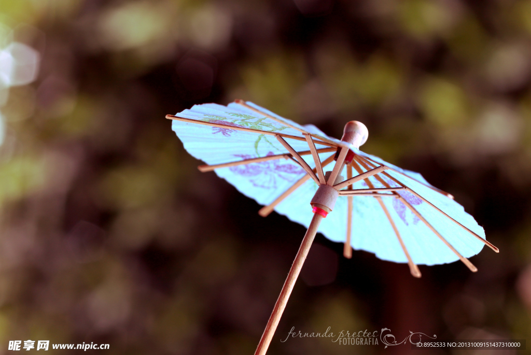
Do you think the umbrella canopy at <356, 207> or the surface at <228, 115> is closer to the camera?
I'd say the surface at <228, 115>.
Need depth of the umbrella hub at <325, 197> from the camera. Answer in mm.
Around 130 millimetres.
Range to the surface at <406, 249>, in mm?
Estimated at 161 millimetres.
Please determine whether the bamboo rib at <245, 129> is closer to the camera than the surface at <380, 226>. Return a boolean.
true
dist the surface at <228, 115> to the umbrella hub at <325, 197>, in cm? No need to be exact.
Roughly 3 centimetres in a straight line.
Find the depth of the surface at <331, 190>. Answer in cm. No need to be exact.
I'd estimate 13 centimetres.
